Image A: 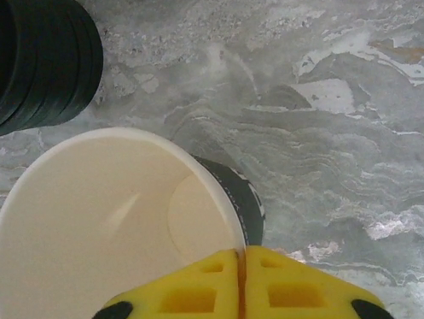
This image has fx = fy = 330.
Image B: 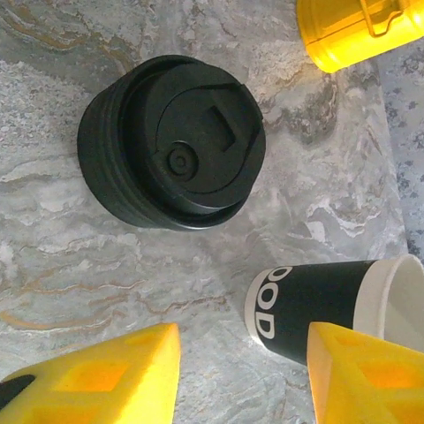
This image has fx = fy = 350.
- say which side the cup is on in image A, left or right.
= left
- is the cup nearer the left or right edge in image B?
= right
